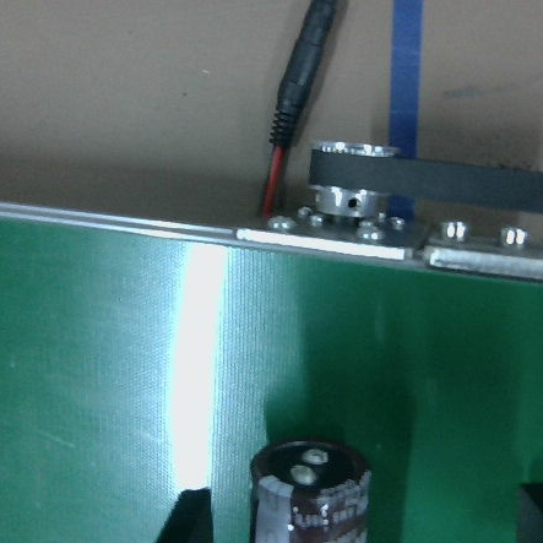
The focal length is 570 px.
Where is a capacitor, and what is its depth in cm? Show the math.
Location: (309, 509)
Endpoints: (252, 513), (365, 515)
Apparent size = √((365 − 252)² + (515 − 513)²) = 113 px
Actual size ≈ 2.8 cm
Distance = focal length × actual size ÷ apparent size = 570 × 2.8 ÷ 113 = 14.1 cm
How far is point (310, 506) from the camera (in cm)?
13.4
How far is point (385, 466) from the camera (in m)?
0.16
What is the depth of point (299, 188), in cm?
21.4
